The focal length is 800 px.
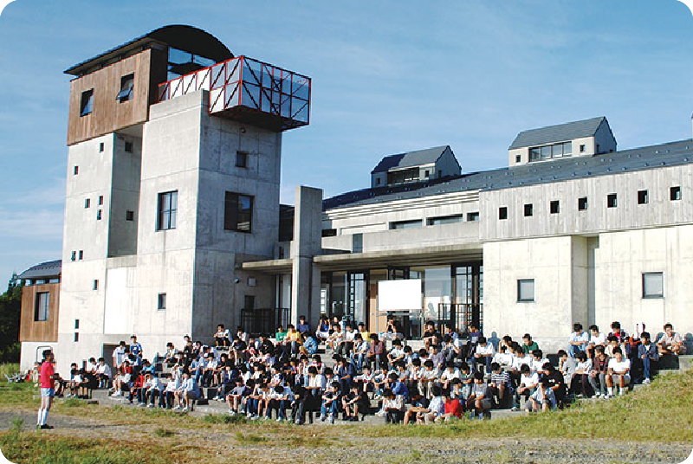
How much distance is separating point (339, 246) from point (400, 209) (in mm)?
3209

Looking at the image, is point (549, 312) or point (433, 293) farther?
point (433, 293)

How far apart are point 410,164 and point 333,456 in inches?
1000

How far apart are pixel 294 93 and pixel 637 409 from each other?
18.4 metres

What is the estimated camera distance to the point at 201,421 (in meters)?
18.6

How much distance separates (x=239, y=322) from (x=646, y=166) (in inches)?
601

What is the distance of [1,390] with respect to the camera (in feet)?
96.2

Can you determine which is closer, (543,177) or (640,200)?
(640,200)

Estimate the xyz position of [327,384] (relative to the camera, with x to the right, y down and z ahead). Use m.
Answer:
(-0.44, 3.47, 18.05)

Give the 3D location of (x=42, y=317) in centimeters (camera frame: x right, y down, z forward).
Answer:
(-1436, 404, 3762)

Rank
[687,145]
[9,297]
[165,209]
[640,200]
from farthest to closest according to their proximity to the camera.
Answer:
[9,297] → [165,209] → [687,145] → [640,200]

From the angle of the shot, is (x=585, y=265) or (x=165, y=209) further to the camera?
(x=165, y=209)

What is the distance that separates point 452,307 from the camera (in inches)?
987

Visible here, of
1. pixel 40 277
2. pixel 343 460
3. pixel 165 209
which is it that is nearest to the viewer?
pixel 343 460

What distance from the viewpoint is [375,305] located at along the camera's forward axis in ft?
91.7

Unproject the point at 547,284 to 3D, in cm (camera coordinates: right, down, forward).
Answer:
(521, 136, 2067)

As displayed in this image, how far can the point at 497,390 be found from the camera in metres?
16.6

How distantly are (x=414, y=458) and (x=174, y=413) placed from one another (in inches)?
392

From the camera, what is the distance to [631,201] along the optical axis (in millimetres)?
19641

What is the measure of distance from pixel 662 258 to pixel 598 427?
21.6 ft

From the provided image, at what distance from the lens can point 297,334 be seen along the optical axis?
2317 centimetres

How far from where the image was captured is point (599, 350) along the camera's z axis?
646 inches

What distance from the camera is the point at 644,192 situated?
19.5 metres
